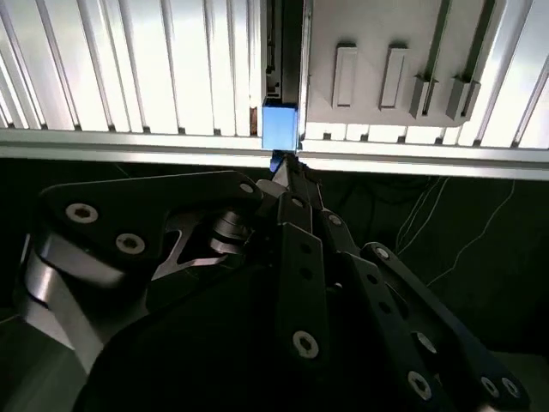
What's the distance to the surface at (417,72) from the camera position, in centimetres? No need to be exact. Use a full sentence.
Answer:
From where the picture was taken, the surface at (417,72) is about 32 cm away.
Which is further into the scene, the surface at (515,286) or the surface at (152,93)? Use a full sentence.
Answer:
Of the pair the surface at (515,286) and the surface at (152,93), the one farther out is the surface at (515,286).
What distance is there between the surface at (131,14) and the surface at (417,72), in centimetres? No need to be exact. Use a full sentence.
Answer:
The Euclidean distance from the surface at (131,14) to the surface at (417,72) measures 27 cm.
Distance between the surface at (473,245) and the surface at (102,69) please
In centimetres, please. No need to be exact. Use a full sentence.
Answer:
Measured in 3D, the distance from the surface at (473,245) to the surface at (102,69) is 156 cm.
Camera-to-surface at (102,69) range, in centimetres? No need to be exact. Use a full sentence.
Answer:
The surface at (102,69) appears at a camera distance of 34 cm.
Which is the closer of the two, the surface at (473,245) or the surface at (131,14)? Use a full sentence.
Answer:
Looking at the surface at (473,245) and the surface at (131,14), what sits nearer the lens is the surface at (131,14).
